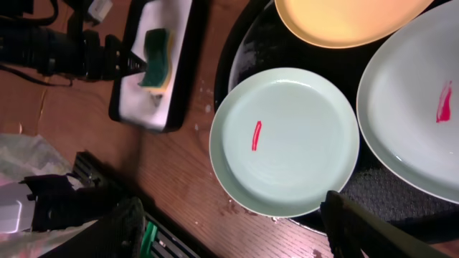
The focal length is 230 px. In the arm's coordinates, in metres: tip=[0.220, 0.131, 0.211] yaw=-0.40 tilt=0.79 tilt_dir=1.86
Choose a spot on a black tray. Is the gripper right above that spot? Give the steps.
Black tray: pixel (262, 49)
Where the gripper would land: (325, 181)
Gap right in the picture ≈ -0.077 m
Gap up in the picture ≈ 0.186 m
Picture right, in the arm's axes = (cos(yaw), sin(yaw)) = (cos(-0.40), sin(-0.40)) = (0.921, -0.389)
Picture up, in the arm's axes = (-sin(yaw), cos(yaw)) = (0.389, 0.921)
Move = gap right · picture right + gap up · picture up = -0.077 · (0.921, -0.389) + 0.186 · (0.389, 0.921) = (0.001, 0.201) m
Target = tip + move = (0.220, 0.131) + (0.001, 0.201) = (0.221, 0.332) m
Length of the move = √(0.001² + 0.201²) = 0.201 m
Lined up (within 0.02 m)? 0.201 ≥ 0.02, so no
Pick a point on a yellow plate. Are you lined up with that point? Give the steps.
Yellow plate: pixel (333, 24)
Where the gripper would land: (325, 181)
Gap right in the picture ≈ 0.022 m
Gap up in the picture ≈ 0.187 m
Picture right, in the arm's axes = (cos(yaw), sin(yaw)) = (cos(-0.40), sin(-0.40)) = (0.921, -0.389)
Picture up, in the arm's axes = (-sin(yaw), cos(yaw)) = (0.389, 0.921)
Move = gap right · picture right + gap up · picture up = 0.022 · (0.921, -0.389) + 0.187 · (0.389, 0.921) = (0.093, 0.164) m
Target = tip + move = (0.220, 0.131) + (0.093, 0.164) = (0.313, 0.295) m
Length of the move = √(0.093² + 0.164²) = 0.189 m
Lined up (within 0.02 m)? 0.189 ≥ 0.02, so no
